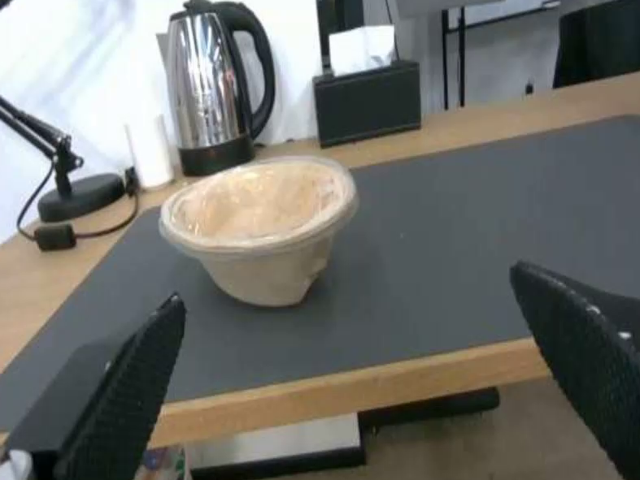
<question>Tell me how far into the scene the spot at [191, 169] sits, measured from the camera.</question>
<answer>It's roughly 29 inches from the lens.</answer>
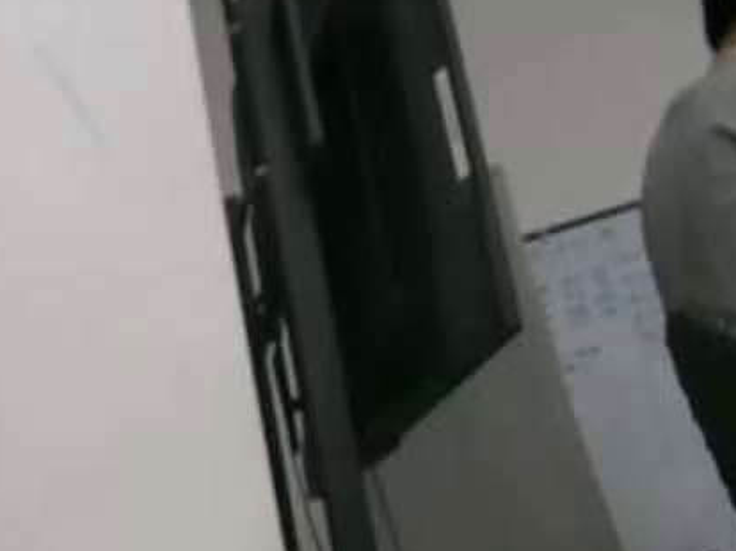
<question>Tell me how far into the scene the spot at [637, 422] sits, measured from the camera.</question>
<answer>It's roughly 113 inches from the lens.</answer>
